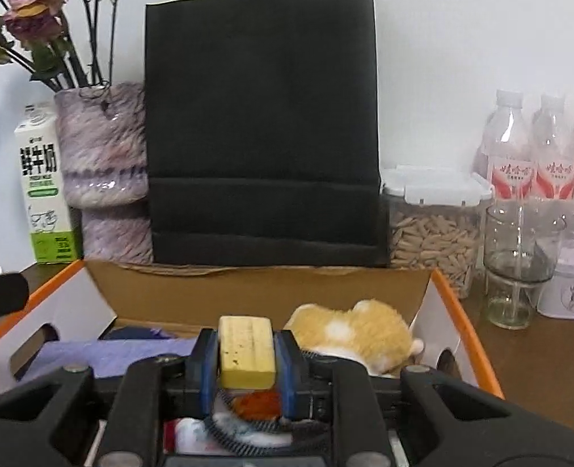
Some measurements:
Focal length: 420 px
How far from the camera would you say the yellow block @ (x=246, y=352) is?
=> roughly 114 mm
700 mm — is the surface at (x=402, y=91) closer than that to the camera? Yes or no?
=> yes
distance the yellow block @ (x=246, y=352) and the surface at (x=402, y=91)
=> roughly 454 mm
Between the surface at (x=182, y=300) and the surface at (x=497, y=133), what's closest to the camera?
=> the surface at (x=182, y=300)
